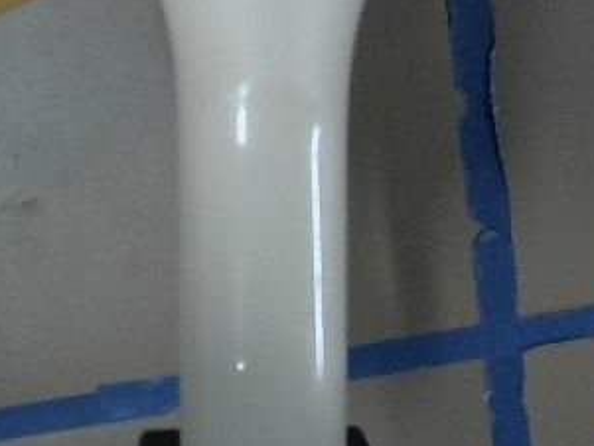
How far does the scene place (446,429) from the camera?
247 mm

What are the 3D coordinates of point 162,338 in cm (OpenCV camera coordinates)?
(-3.3, 2.9, 22.8)

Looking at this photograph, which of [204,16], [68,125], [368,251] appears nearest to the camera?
[204,16]

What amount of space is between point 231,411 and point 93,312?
0.337 feet

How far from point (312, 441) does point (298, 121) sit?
0.145 ft

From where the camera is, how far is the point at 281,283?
4.94 inches

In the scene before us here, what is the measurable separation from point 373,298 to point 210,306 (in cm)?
10.7

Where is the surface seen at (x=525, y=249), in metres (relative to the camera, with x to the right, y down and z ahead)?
(0.055, 0.006, 0.229)

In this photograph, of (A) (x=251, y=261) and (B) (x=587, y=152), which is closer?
(A) (x=251, y=261)

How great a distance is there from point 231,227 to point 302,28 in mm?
29

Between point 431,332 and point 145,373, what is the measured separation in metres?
0.072

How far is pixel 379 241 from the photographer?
223mm

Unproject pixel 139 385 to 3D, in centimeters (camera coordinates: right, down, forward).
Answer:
(-4.0, 4.1, 23.2)

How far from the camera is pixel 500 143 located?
216 mm

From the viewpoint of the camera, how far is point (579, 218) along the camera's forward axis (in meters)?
0.227

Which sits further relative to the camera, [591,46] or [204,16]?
[591,46]

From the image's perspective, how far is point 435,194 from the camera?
0.220 metres

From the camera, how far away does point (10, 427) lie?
23.3 cm

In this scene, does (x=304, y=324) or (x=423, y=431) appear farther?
(x=423, y=431)

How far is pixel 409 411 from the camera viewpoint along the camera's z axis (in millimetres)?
244

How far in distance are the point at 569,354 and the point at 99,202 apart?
12.4 cm

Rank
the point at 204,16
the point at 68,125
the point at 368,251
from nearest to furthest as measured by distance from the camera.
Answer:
the point at 204,16, the point at 68,125, the point at 368,251

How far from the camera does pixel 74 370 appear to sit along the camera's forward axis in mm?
229
